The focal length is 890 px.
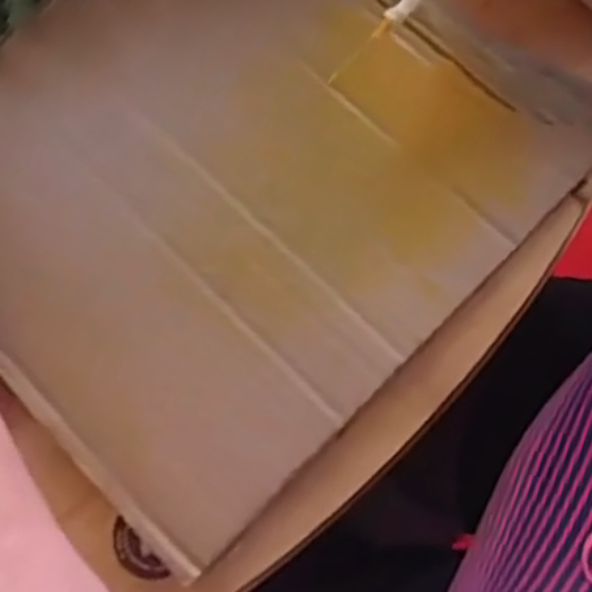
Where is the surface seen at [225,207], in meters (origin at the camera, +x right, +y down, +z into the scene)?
(-0.032, -0.041, 0.406)

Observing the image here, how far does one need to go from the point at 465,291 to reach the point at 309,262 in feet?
0.23

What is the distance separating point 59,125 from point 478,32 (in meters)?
0.21

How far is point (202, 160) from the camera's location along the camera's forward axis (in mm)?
414

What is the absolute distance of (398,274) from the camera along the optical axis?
39.6 centimetres

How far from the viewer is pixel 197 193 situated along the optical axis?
0.41m

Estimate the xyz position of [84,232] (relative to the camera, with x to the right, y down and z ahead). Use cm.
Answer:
(-9.6, -2.9, 40.4)

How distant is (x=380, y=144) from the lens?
416 mm

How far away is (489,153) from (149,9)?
0.18m

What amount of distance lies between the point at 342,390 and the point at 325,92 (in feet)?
0.47

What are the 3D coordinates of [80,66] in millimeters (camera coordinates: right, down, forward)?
(-106, -113, 430)

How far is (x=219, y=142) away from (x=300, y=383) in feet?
0.40

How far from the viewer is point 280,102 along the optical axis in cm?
42.0

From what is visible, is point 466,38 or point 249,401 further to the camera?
point 466,38

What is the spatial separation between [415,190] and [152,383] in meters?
0.15

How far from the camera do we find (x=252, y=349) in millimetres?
387

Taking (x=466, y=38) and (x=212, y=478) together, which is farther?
(x=466, y=38)

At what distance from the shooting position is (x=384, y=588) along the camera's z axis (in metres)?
0.63

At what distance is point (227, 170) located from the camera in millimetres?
410

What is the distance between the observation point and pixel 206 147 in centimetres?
41.5
